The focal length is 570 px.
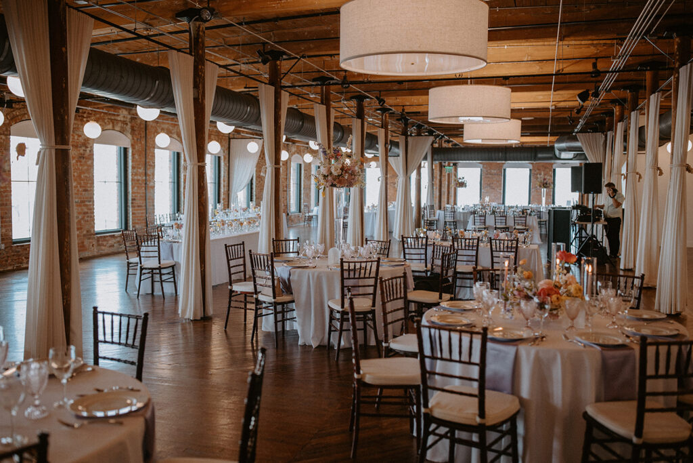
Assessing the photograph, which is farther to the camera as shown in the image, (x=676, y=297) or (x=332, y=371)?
(x=676, y=297)

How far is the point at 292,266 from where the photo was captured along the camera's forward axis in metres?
6.46

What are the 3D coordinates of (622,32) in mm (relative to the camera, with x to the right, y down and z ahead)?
(3865, -2782, 8008)

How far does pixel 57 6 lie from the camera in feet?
15.8

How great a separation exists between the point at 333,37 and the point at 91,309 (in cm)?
529

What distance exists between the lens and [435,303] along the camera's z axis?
6262mm

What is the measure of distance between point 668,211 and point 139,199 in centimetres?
1162

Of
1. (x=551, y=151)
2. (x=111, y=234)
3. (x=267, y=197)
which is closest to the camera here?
(x=267, y=197)

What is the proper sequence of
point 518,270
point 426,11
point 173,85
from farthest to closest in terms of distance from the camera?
point 173,85 → point 518,270 → point 426,11

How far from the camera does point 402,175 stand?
16641 millimetres

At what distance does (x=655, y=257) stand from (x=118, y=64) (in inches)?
329

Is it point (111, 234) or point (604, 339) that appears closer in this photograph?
point (604, 339)

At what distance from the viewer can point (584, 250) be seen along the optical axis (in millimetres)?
13438

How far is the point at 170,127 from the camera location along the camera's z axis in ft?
50.3

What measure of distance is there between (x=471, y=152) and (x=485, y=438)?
21254 mm

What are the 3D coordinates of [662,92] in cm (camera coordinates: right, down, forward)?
(704, -309, 1277)

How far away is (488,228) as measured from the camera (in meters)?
15.7

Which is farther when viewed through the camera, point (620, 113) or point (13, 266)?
point (620, 113)

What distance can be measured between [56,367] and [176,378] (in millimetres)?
2593

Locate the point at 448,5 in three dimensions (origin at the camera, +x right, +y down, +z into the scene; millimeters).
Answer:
(452, -1004, 2543)

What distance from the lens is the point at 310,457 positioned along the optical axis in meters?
3.58

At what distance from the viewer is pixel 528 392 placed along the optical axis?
3.25 meters

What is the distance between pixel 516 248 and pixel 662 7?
11.7 feet
